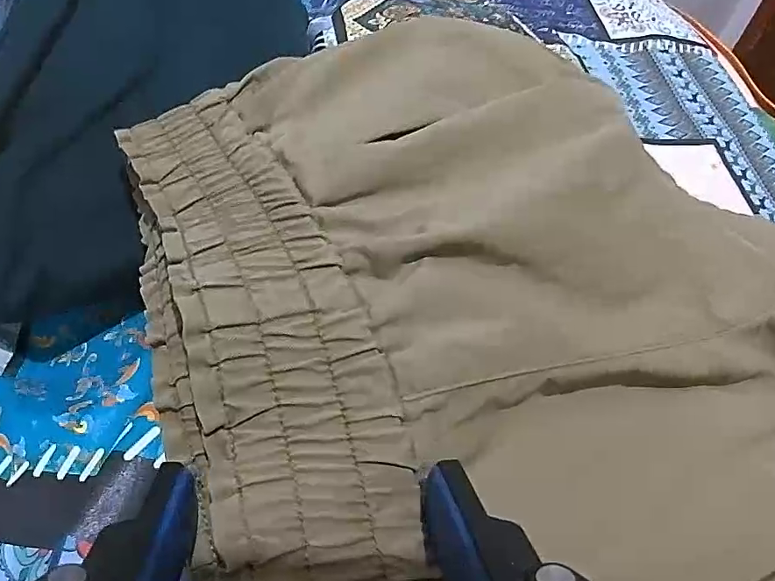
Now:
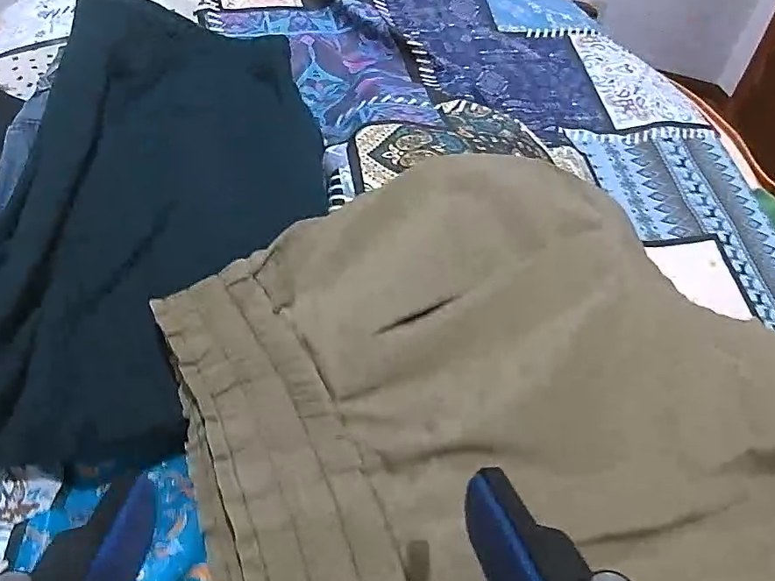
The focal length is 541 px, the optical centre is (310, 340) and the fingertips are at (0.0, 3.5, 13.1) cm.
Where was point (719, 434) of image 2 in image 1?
[736, 295]
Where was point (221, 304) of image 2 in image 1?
[191, 128]
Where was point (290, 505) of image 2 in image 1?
[254, 298]
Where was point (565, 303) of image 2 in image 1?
[565, 134]
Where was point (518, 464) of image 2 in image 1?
[515, 274]
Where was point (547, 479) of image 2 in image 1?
[548, 297]
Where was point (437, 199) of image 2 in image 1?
[425, 44]
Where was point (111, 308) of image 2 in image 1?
[74, 159]
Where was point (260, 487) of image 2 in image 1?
[220, 283]
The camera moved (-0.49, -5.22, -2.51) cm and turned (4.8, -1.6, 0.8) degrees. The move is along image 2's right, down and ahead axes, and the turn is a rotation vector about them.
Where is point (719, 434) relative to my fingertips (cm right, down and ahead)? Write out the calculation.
In image 1: (736, 295)
Lens distortion: too large to triangulate
Depth by eye ≈ 20.0 cm
Right of the camera ≈ 19.5 cm
Down from the camera ≈ 4.5 cm
From the fingertips = (right, down, depth) - fingertips = (19.5, 4.5, 20.0) - (0.0, 3.5, 13.1) = (19.5, 1.0, 6.9) cm
Between the fingers? no
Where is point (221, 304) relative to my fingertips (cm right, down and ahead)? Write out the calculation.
In image 1: (191, 128)
Lens distortion: too large to triangulate
Depth by eye ≈ 23.1 cm
Right of the camera = (x - centre x) × depth / focal length = (221 - 310) × 23.1 / 541 = -3.8 cm
Down from the camera = (y - centre y) × depth / focal length = (304 - 340) × 23.1 / 541 = -1.5 cm
From the fingertips = (right, down, depth) - fingertips = (-3.8, -1.5, 23.1) - (0.0, 3.5, 13.1) = (-3.8, -5.0, 10.0) cm
Between the fingers? no
